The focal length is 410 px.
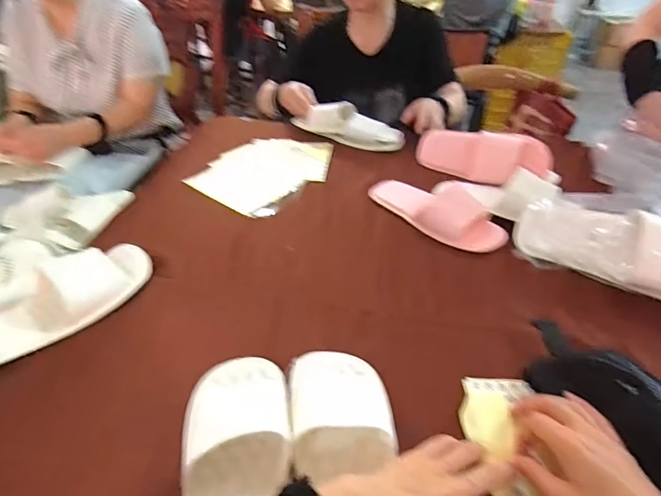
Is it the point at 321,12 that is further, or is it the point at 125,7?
the point at 321,12

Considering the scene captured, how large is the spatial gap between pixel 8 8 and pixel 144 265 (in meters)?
1.003

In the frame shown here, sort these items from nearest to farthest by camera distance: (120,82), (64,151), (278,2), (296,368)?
(296,368) < (64,151) < (120,82) < (278,2)

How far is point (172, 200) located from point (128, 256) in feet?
0.580

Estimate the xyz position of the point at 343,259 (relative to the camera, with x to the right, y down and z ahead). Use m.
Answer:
(0.019, 0.017, 0.628)

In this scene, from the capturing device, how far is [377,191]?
2.425 feet

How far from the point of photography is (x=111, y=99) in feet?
3.596

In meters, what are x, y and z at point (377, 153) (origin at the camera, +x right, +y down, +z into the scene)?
(0.101, -0.204, 0.893)

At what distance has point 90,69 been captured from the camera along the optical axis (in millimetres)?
1063

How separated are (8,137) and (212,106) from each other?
34.69 inches

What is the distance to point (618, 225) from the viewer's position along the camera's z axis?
56.9 cm

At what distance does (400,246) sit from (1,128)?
3.034 feet

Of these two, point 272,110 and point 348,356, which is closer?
point 348,356

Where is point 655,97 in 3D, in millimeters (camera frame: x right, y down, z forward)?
(666, -308, 850)

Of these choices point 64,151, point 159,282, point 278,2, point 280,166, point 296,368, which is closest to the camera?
point 296,368

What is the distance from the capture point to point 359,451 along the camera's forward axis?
386 mm

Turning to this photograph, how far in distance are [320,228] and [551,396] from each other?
1.318 feet

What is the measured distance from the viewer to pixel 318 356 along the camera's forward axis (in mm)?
470

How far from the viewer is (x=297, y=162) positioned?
32.59 inches

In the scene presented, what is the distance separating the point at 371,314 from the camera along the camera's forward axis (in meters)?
0.525

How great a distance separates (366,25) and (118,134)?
0.739 metres

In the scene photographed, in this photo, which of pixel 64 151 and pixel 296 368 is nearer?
pixel 296 368

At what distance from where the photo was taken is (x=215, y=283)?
569 millimetres
